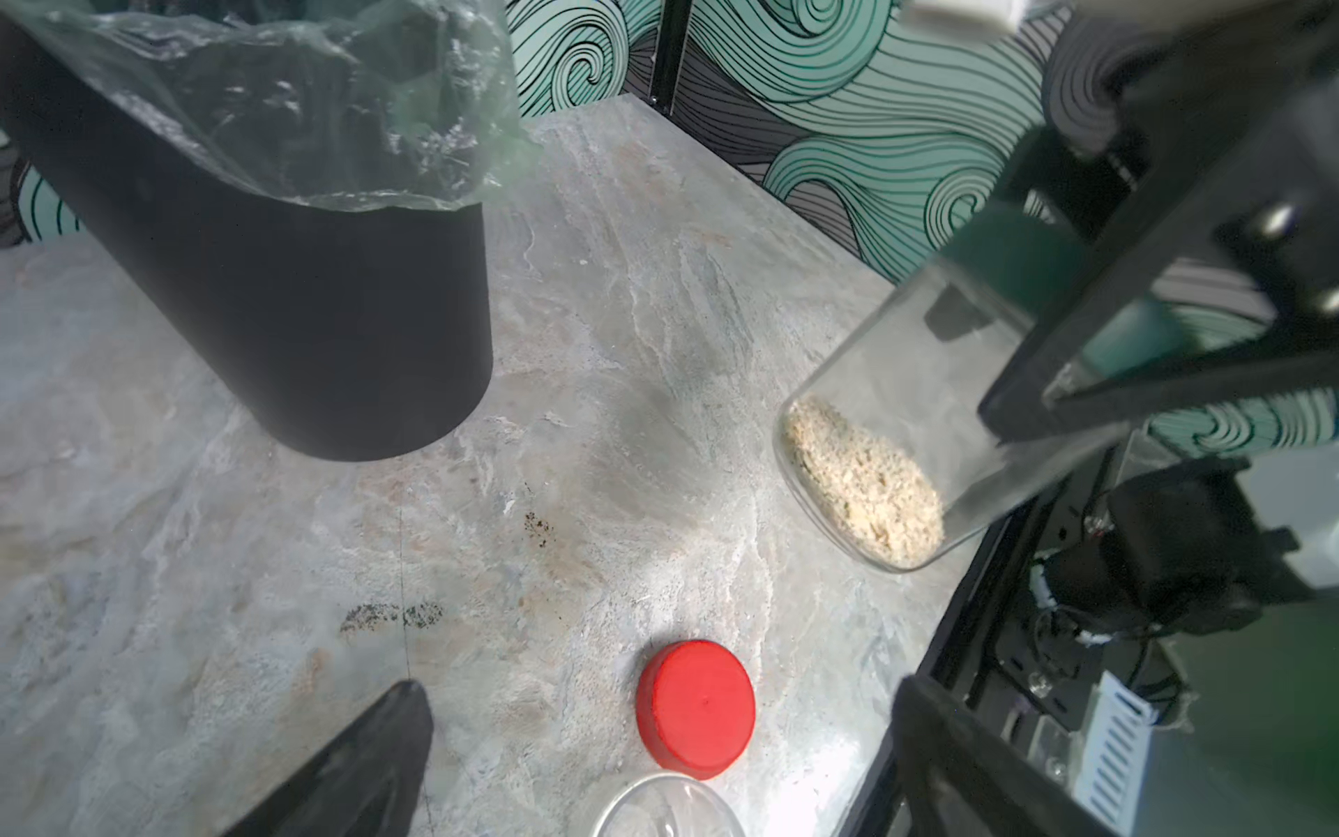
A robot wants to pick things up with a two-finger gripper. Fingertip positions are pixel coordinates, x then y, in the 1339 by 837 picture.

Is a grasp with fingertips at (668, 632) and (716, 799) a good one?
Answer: Yes

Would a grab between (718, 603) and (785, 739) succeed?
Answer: No

